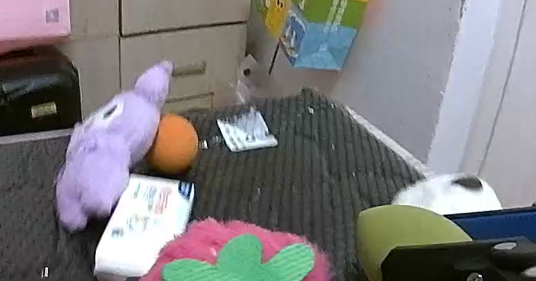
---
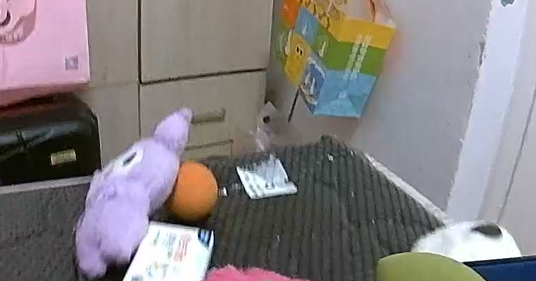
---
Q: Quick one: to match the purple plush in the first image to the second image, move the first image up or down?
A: down
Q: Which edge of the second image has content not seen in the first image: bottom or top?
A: top
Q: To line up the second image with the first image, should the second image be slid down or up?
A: up
